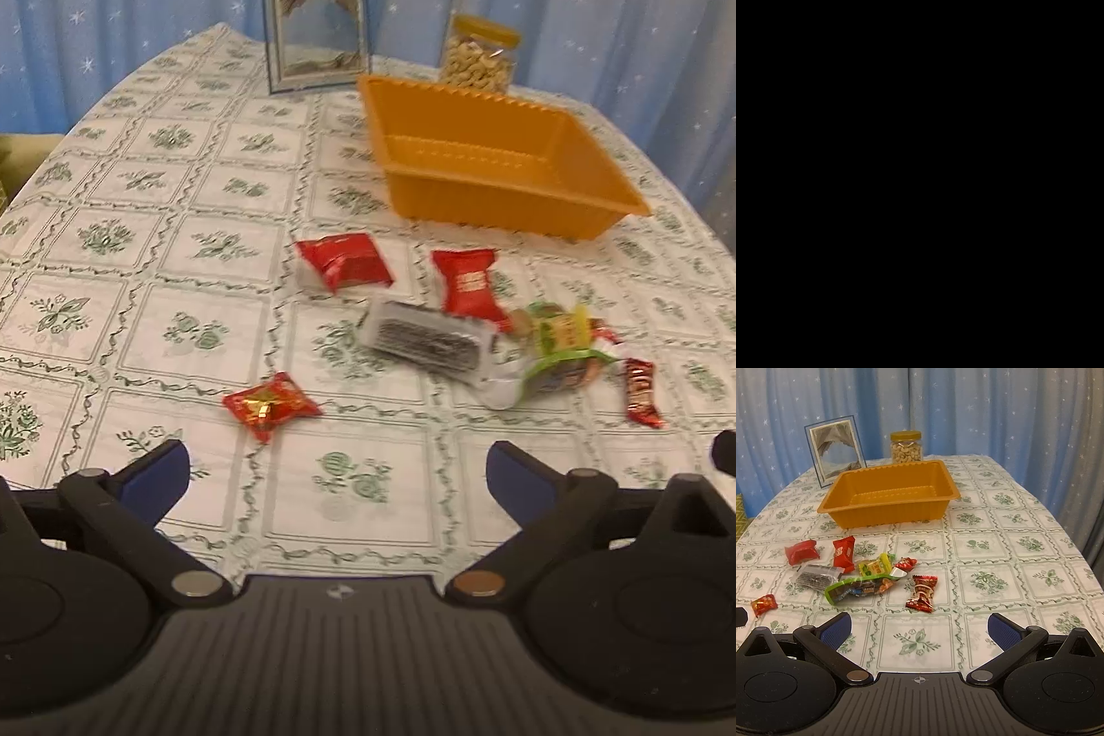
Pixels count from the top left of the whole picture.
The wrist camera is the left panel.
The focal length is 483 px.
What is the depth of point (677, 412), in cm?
29.3
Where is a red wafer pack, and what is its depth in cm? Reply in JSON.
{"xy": [468, 289], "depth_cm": 31.9}
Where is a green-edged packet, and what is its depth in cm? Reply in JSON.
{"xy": [561, 365], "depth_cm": 27.7}
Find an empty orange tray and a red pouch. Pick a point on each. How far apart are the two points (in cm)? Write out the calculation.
Empty orange tray: at (507, 162), depth ≈ 51.4 cm
Red pouch: at (345, 262), depth ≈ 31.5 cm
Offset across the image ≈ 24.3 cm
Depth offset = 51.4 − 31.5 = 19.9 cm
Straight-line distance = √(offset across the image² + depth offset²) = √(24.3² + 19.9²) = 31.4 cm
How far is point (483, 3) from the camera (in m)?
0.729
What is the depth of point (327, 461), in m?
0.246
